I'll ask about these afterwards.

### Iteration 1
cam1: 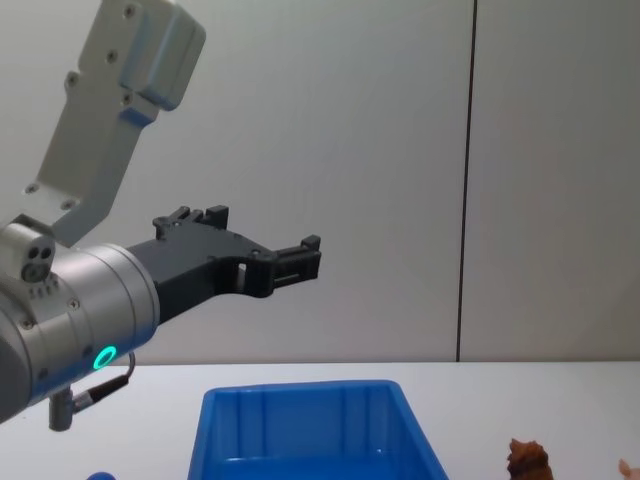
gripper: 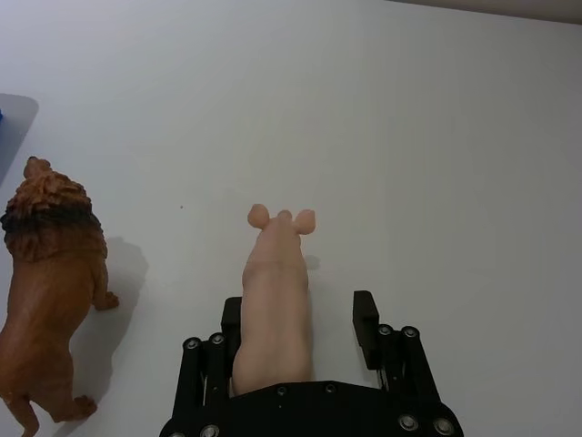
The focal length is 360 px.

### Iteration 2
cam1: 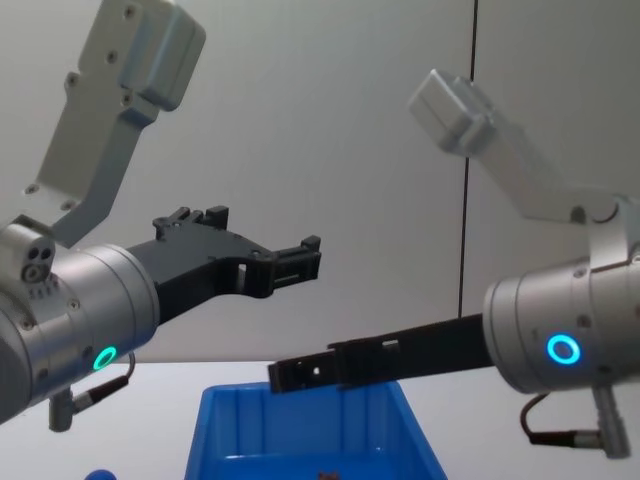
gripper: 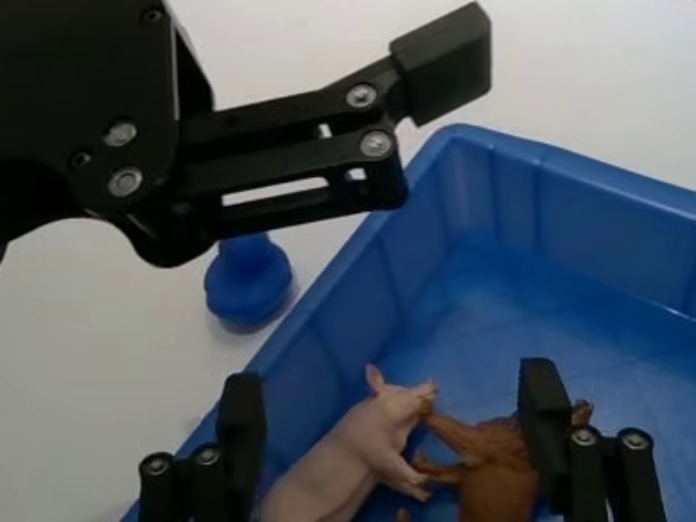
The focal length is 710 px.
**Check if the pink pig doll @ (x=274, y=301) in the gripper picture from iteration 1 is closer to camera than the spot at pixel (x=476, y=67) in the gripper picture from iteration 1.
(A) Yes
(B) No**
(A) Yes

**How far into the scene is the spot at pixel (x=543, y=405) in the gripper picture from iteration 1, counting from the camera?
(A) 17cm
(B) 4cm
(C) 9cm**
(A) 17cm

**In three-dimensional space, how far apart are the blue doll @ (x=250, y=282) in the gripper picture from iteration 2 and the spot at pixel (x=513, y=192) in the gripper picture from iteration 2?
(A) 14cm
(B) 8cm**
(A) 14cm

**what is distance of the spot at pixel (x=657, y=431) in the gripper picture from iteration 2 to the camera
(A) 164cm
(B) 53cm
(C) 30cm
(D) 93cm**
(C) 30cm

